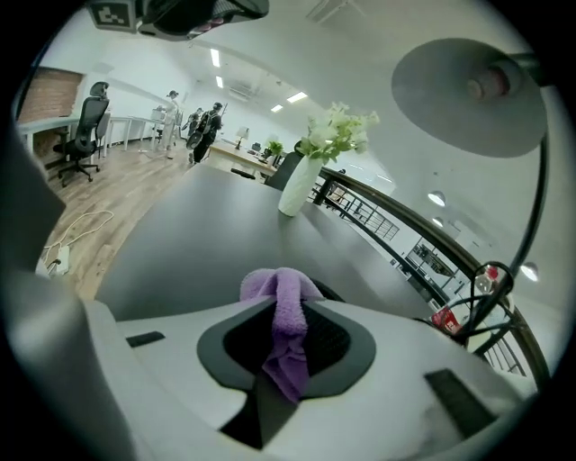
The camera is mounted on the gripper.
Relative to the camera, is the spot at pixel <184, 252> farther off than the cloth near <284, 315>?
yep
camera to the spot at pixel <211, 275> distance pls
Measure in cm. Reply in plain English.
The camera is separated from the spot at pixel <211, 275> by 14.3 centimeters.
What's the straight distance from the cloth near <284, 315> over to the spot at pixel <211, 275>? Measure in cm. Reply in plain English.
The cloth near <284, 315> and the spot at pixel <211, 275> are 11.0 centimeters apart.
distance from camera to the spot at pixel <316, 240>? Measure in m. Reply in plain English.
Relative to the camera, the spot at pixel <316, 240> sits at a depth of 0.358 meters.
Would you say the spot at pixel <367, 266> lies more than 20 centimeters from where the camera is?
yep
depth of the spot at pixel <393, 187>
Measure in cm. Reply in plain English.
In camera coordinates, the spot at pixel <393, 187> has a depth of 421.6 centimeters.
